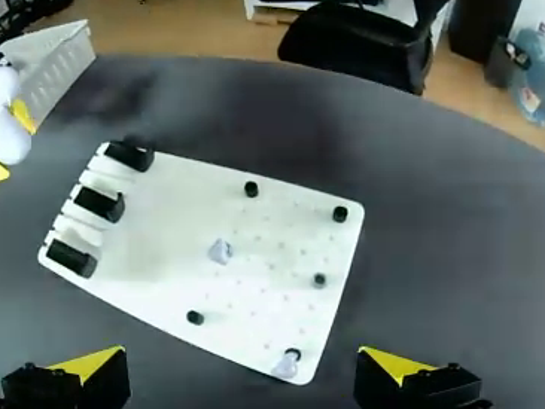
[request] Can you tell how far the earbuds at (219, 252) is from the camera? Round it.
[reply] ~23 centimetres
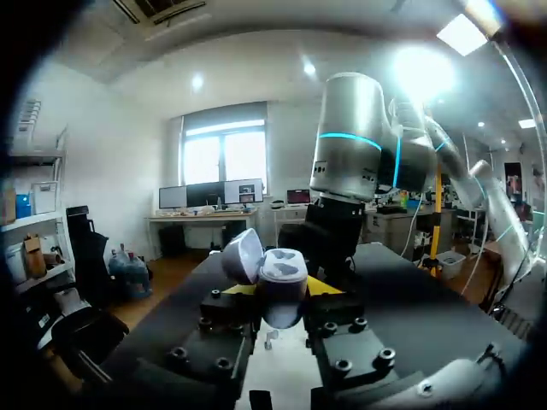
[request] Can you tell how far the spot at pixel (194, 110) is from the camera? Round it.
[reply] ~256 centimetres
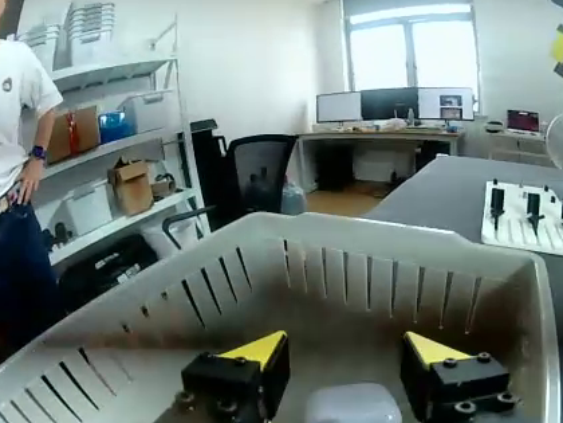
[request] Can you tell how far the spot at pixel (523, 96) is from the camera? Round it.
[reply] ~189 centimetres
